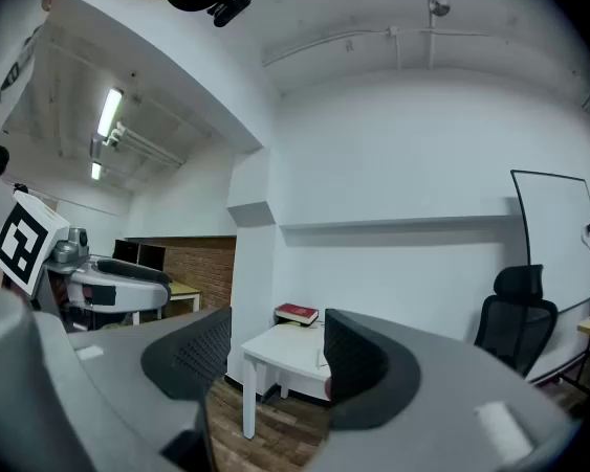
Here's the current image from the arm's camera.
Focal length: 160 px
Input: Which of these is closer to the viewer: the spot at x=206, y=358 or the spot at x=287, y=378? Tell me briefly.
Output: Pretty sure it's the spot at x=206, y=358.
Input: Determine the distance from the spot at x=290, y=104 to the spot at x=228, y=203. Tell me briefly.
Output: Around 122.7 cm.
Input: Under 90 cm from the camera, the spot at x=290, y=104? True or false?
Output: False
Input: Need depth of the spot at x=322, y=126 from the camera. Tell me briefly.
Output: Looks like 115.7 cm.
